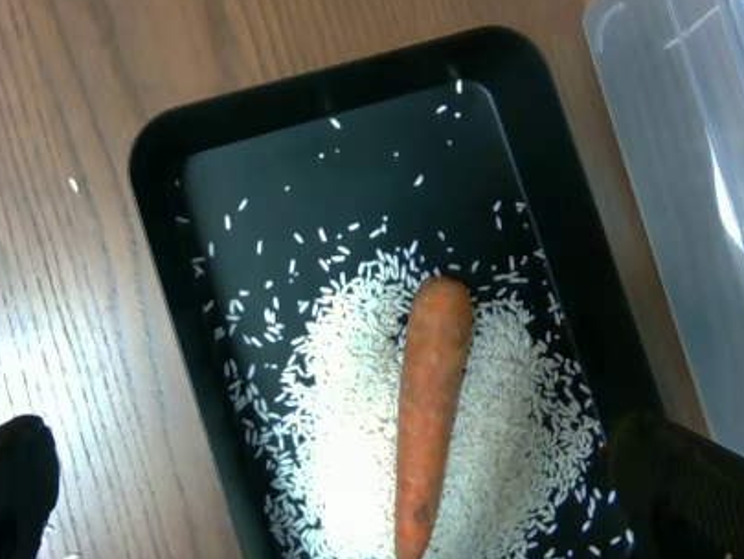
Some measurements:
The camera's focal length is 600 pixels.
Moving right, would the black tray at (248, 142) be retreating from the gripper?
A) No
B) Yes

A

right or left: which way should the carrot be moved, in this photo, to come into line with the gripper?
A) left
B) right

A

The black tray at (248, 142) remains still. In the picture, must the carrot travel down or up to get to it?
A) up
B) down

A

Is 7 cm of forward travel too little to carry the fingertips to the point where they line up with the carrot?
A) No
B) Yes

B

